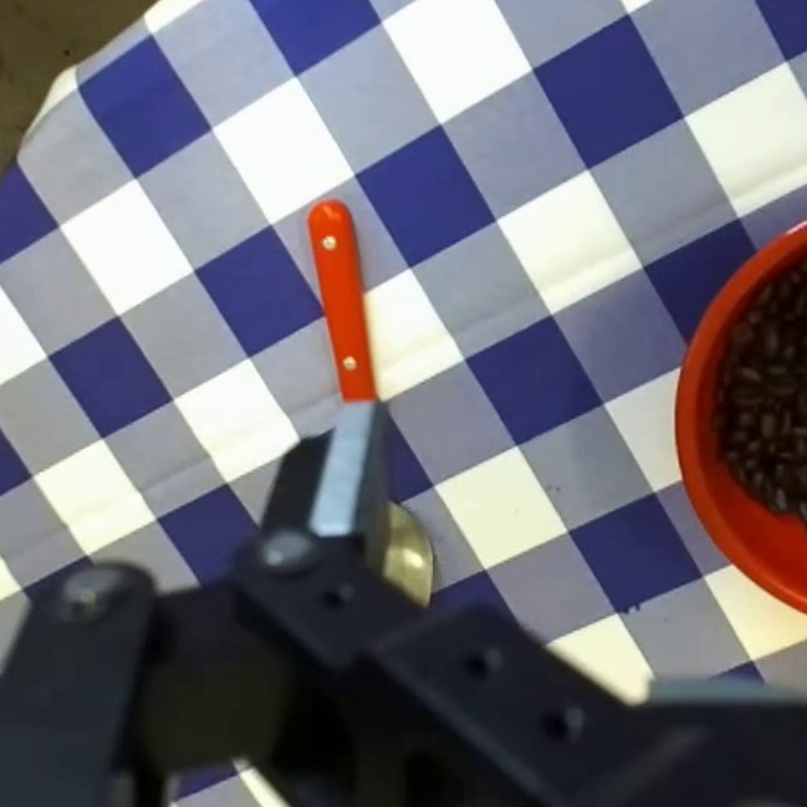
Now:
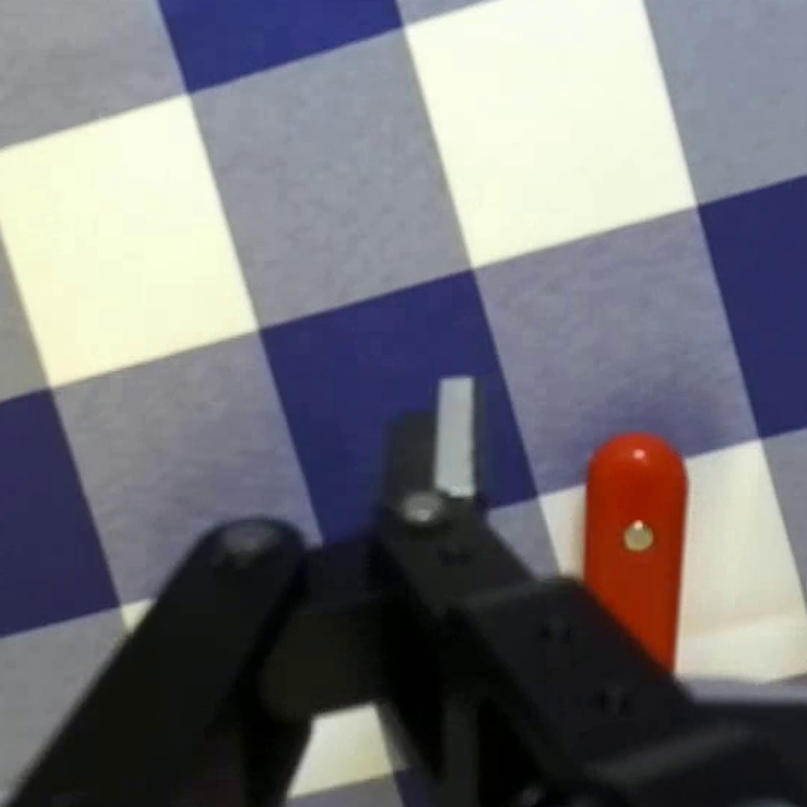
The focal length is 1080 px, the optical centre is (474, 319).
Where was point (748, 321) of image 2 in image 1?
[390, 220]
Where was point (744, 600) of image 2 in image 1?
[425, 339]
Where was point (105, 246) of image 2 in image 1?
[122, 251]
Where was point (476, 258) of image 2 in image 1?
[271, 220]
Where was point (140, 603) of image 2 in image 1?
[181, 396]
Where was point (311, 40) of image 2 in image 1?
[177, 145]
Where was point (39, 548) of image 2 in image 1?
[134, 383]
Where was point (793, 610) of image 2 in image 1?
[446, 339]
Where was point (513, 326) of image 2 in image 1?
[295, 245]
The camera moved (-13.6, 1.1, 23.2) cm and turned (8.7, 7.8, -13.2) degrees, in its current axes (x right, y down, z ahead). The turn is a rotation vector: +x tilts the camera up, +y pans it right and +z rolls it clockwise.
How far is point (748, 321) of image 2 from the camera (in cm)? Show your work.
In image 1: (390, 220)
Lens distortion: small
With the camera's turn undone = (390, 220) rotated by (-8.7, -7.8, 13.2) degrees = (248, 349)
Disparity in x = 248 − 748 = -500 px
Pixels from centre = 248 − 474 = -226 px
Depth = (focal length × move right − pixels from centre × move ahead) / disparity = (1080 × (-13.6) − (-226) × 23.2) / (-500) = (-14688 − (-5243.2)) / (-500) = -9444.8 / (-500) = 18.9 cm
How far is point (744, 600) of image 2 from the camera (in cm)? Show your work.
In image 1: (425, 339)
Lens distortion: small
With the camera's turn undone = (425, 339) rotated by (-8.7, -7.8, 13.2) degrees = (253, 476)
Disparity in x = 253 − 744 = -491 px
Pixels from centre = 253 − 474 = -221 px
Depth = (focal length × move right − pixels from centre × move ahead) / disparity = (1080 × (-13.6) − (-221) × 23.2) / (-491) = (-14688 − (-5127.2)) / (-491) = -9560.8 / (-491) = 19.5 cm
